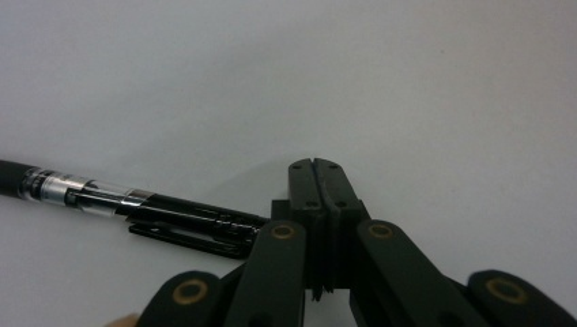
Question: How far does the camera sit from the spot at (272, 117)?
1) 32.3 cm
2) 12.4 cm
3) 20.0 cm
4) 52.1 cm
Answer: 2

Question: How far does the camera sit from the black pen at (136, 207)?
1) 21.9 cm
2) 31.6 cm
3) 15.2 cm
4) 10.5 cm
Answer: 4

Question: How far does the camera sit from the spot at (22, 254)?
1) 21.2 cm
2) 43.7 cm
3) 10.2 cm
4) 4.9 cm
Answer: 3

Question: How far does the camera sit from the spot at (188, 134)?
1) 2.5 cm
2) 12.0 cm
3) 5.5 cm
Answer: 2

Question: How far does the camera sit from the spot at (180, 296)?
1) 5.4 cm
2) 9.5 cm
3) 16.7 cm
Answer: 1

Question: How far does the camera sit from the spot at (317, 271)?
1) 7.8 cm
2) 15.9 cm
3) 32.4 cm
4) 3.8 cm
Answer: 1

